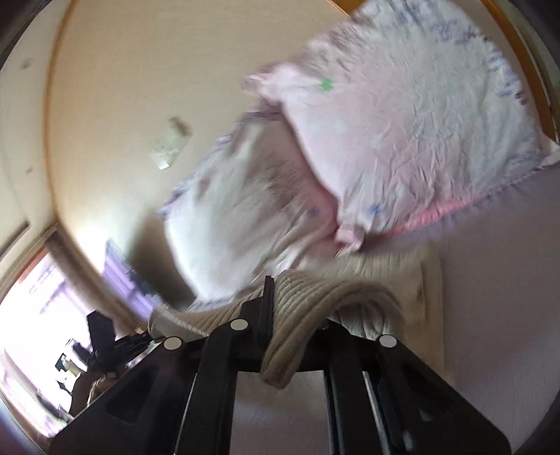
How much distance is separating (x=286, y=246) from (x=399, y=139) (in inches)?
9.66

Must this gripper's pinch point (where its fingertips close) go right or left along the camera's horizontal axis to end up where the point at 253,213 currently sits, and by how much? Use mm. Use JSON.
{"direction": "left", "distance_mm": 44}

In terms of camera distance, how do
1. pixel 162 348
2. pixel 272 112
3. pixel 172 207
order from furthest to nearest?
pixel 172 207 → pixel 272 112 → pixel 162 348

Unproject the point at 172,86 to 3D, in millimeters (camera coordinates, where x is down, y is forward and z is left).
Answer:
(-358, 423, 270)

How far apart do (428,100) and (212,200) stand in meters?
0.38

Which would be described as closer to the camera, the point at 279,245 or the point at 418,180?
the point at 418,180

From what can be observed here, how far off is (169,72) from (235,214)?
421 millimetres

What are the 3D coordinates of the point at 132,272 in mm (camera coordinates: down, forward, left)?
(234, 927, 757)

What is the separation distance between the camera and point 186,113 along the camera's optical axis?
45.9 centimetres

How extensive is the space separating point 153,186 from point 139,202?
15.3cm

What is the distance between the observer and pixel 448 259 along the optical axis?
19.9 centimetres

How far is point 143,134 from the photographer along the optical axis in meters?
0.54

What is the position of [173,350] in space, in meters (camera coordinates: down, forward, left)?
(0.044, 0.062, 0.037)

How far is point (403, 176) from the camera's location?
0.23 m

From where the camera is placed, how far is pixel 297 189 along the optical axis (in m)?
0.34

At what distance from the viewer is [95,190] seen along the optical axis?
83.3cm

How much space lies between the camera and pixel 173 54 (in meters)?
0.36

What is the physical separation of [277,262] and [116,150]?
74.6 centimetres

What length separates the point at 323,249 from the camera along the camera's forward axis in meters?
0.35

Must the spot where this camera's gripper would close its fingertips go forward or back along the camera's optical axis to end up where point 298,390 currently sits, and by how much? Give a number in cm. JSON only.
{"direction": "forward", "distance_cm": 8.4}

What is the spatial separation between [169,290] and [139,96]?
962mm

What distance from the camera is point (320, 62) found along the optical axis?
0.22m

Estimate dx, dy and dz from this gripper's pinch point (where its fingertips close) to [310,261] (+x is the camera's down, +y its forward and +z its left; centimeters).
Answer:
(2.0, 22.7, -5.2)

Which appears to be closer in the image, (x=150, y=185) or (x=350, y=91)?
(x=350, y=91)

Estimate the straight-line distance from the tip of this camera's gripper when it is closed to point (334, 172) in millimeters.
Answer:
210

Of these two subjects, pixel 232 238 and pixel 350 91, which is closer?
pixel 350 91

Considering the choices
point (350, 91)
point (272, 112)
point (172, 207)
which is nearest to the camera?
point (350, 91)
